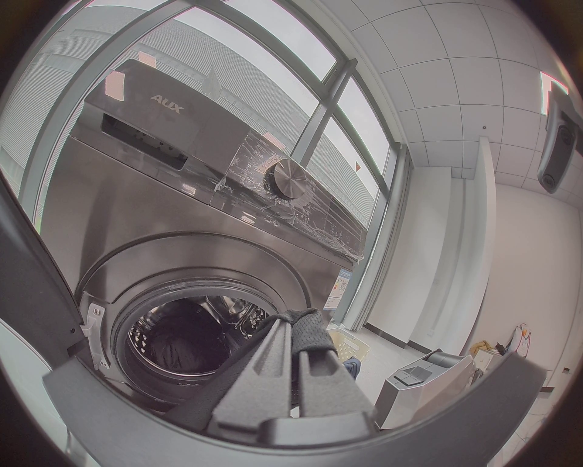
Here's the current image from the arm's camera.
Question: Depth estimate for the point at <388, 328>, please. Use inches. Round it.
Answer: 72 in

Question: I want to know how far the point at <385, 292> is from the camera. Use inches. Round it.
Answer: 81 in

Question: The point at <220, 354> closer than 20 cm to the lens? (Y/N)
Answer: N

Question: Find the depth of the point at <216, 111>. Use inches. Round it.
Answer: 6 in

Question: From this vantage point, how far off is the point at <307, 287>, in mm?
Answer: 307 mm

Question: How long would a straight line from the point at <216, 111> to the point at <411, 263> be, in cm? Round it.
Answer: 262 cm

